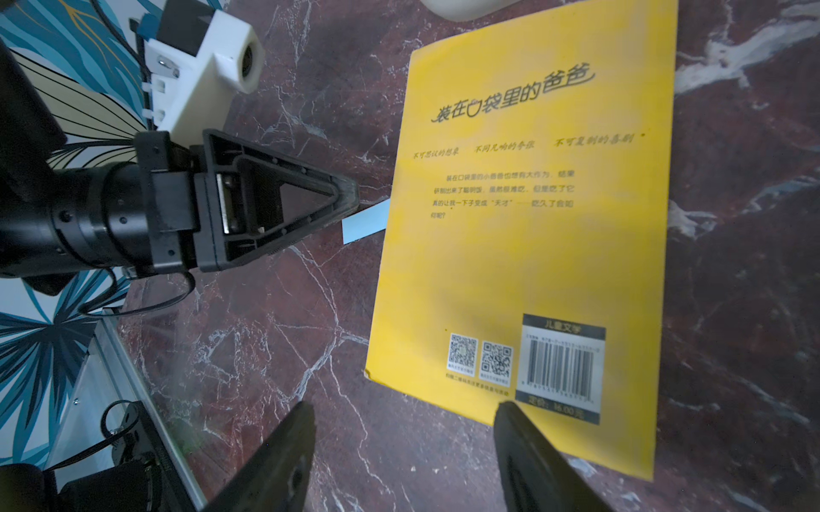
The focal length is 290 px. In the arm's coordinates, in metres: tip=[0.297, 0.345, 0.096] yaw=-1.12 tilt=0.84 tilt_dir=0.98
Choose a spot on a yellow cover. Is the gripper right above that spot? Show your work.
Yellow cover: at (522, 276)
Going straight down, the gripper lands at: (465, 383)
Error right in the picture ≈ 0.032 m
Error up in the picture ≈ 0.050 m
Picture right, in the arm's axes = (cos(yaw), sin(yaw)) = (cos(-1.12), sin(-1.12)) = (0.436, -0.900)
Picture up, in the arm's axes = (-sin(yaw), cos(yaw)) = (0.900, 0.436)
Move = error right × picture right + error up × picture up = 0.032 × (0.436, -0.900) + 0.050 × (0.900, 0.436) = (0.059, -0.007) m
Target = tip + move = (0.297, 0.345) + (0.059, -0.007) = (0.356, 0.338) m
Distance to move = √(0.059² + (-0.007)²) = 0.059 m
Lined up (within 0.02 m)? 0.059 ≥ 0.02, so no
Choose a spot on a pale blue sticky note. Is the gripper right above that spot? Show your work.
Pale blue sticky note: at (365, 222)
Going straight down, the gripper lands at: (465, 383)
Error right in the picture ≈ -0.080 m
Error up in the picture ≈ 0.099 m
Picture right, in the arm's axes = (cos(yaw), sin(yaw)) = (cos(-1.12), sin(-1.12)) = (0.436, -0.900)
Picture up, in the arm's axes = (-sin(yaw), cos(yaw)) = (0.900, 0.436)
Move = error right × picture right + error up × picture up = -0.080 × (0.436, -0.900) + 0.099 × (0.900, 0.436) = (0.054, 0.115) m
Target = tip + move = (0.297, 0.345) + (0.054, 0.115) = (0.351, 0.460) m
Distance to move = √(0.054² + 0.115²) = 0.127 m
Lined up (within 0.02 m)? 0.127 ≥ 0.02, so no
